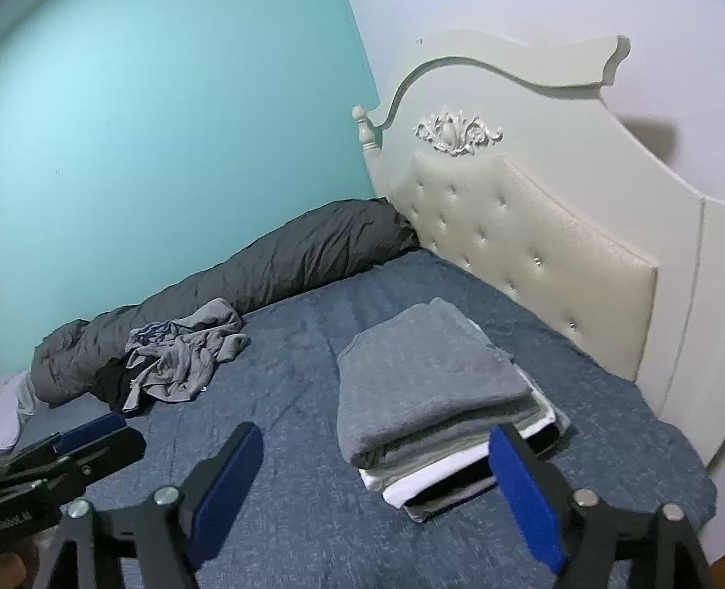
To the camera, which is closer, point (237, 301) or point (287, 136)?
point (237, 301)

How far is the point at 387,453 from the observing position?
346 millimetres

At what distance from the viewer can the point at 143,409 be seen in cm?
81.0

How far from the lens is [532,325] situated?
60.4 centimetres

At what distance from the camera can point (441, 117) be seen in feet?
2.282

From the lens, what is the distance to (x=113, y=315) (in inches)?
45.92

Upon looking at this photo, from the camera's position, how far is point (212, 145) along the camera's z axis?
1.190 metres

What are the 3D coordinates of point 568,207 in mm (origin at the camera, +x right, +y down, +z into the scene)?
(319, -147, 452)

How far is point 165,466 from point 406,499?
1.818 feet

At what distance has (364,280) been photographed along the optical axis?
1068 millimetres

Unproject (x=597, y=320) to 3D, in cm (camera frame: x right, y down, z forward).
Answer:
(37.7, 3.1, 44.8)

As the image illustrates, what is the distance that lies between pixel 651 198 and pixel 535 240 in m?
0.257

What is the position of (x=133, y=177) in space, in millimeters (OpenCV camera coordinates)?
(-968, -526, 1139)

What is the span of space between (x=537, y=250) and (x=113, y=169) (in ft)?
5.110

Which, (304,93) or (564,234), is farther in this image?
(304,93)

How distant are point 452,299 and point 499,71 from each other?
1.716 feet

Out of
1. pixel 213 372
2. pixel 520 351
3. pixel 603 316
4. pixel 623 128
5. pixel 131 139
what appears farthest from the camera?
pixel 131 139

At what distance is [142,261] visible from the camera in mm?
1267

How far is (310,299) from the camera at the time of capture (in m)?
1.083

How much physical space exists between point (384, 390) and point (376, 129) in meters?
1.136

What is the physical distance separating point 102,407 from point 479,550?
1.197 meters

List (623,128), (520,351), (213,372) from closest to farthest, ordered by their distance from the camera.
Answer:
(623,128)
(520,351)
(213,372)

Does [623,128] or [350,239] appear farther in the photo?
[350,239]
